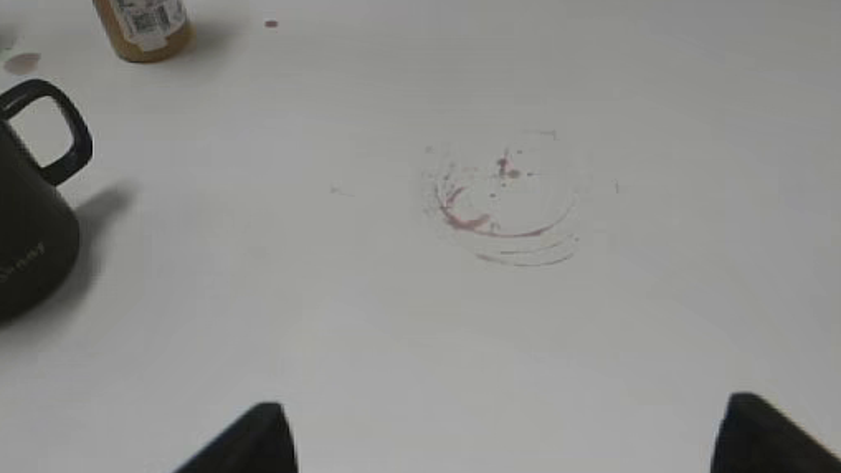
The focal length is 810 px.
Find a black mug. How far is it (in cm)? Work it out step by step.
Pixel: (30, 227)
Edge pixels: (38, 80), (38, 300)
Size in the image = 300 - 80 = 220 px
Actual size: about 11.0 cm
Distance from the camera = focal length * actual size / size in the image = 810 * 11.0 / 220 = 40.5 cm
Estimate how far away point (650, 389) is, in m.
0.375
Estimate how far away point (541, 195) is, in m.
0.454
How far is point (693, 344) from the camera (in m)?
0.391
